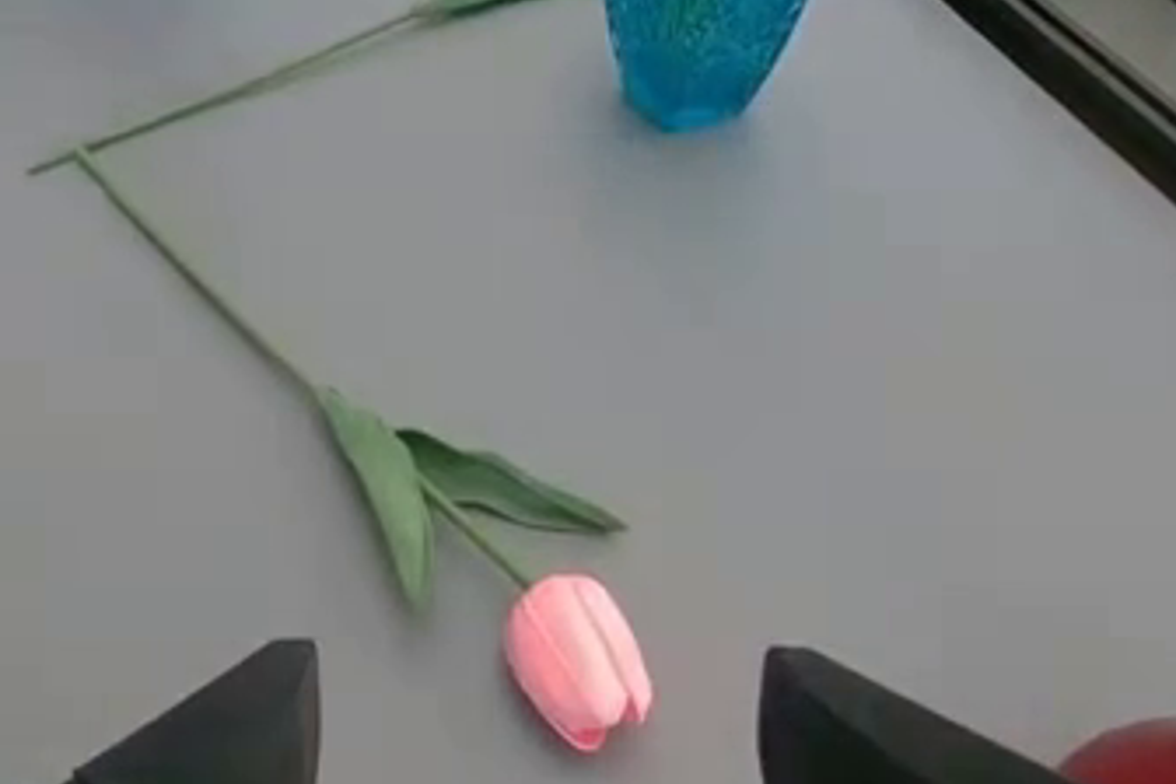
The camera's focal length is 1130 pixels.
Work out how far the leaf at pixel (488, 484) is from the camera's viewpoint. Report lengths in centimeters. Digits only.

35.5

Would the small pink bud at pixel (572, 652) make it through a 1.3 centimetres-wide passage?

no

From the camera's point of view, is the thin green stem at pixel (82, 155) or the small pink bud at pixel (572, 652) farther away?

thin green stem

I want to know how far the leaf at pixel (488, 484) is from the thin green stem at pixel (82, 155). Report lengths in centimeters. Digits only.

24.2

